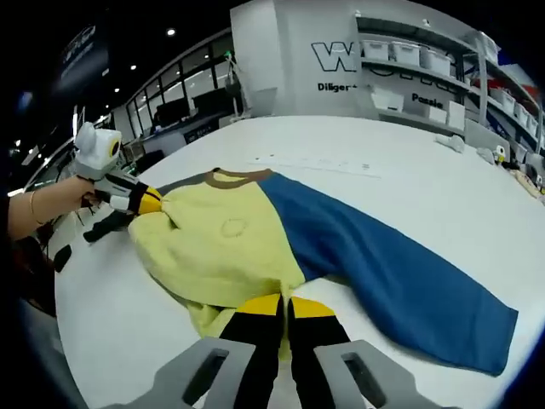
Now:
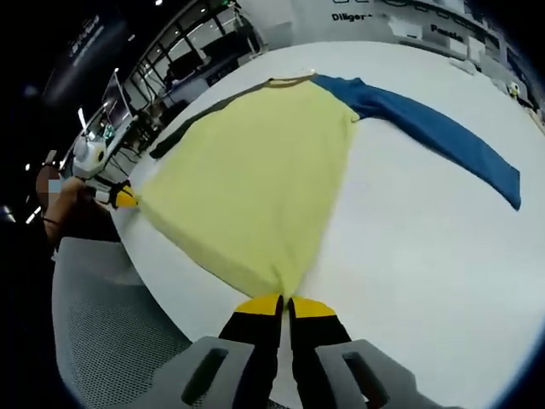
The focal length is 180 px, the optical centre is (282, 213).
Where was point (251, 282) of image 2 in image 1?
out of view
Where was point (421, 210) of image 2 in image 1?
out of view
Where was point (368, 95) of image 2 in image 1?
[328, 233]
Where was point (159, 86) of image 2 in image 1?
[148, 125]
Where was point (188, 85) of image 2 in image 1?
[168, 136]
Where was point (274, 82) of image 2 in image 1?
[217, 175]
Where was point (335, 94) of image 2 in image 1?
[279, 221]
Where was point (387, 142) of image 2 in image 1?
hidden
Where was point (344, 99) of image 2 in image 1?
[289, 237]
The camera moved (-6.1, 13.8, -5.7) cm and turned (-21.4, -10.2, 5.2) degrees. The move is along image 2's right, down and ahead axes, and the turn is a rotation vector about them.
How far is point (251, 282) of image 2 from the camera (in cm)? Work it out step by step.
Match in image 1: out of view, so can't triangulate
Depth: about 14.5 cm
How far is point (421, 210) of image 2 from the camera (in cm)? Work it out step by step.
Match in image 1: out of view, so can't triangulate
Depth: about 12.8 cm
